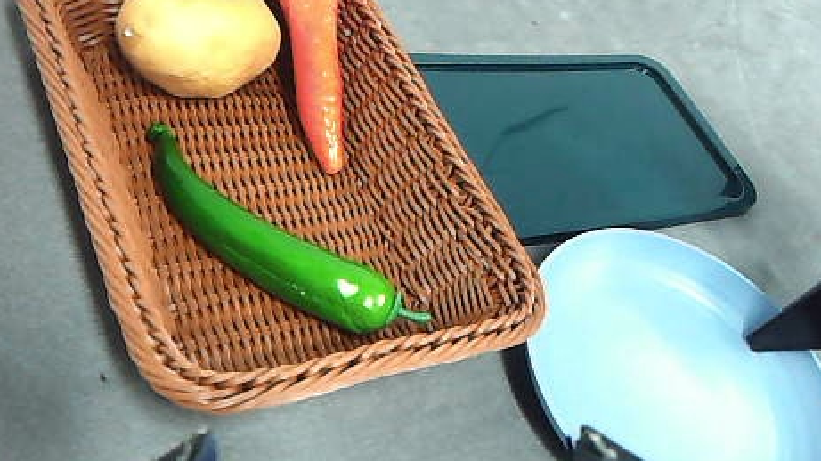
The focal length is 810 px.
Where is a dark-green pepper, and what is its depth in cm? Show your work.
Location: (280, 251)
Edges: (153, 165), (386, 326)
Size in pixels = sqrt((386 - 153)**2 + (326 - 165)**2) = 283 px
Real size ~ 14.1 cm
Distance from the camera = focal length * real size / size in pixels = 810 * 14.1 / 283 = 40.4 cm
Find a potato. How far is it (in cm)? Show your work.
Location: (196, 34)
Edges: (116, 33), (280, 33)
Size in pixels = 280 - 116 = 164 px
Real size ~ 8.4 cm
Distance from the camera = focal length * real size / size in pixels = 810 * 8.4 / 164 = 41.5 cm
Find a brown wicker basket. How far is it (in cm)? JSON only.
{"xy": [349, 374], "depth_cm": 32.4}
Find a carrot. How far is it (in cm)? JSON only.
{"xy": [310, 34], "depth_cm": 44.5}
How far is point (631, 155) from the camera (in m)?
0.577
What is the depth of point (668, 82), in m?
0.644
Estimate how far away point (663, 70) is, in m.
0.655
